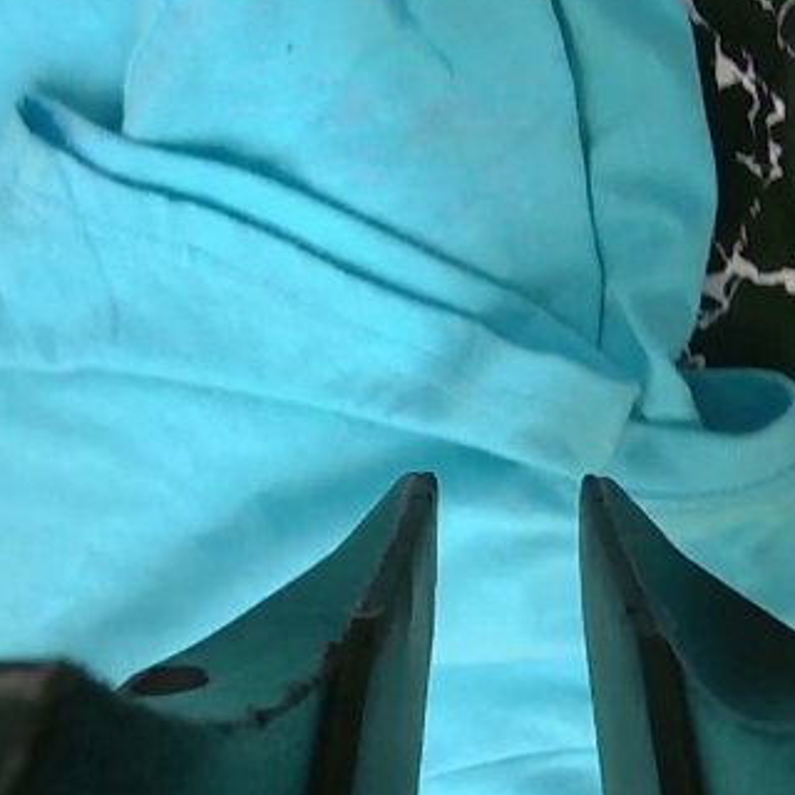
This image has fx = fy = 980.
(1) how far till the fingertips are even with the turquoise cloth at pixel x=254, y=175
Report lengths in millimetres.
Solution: 93 mm ahead.
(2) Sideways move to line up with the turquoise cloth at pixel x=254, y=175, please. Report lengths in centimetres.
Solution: It comes to 5.6 cm left.
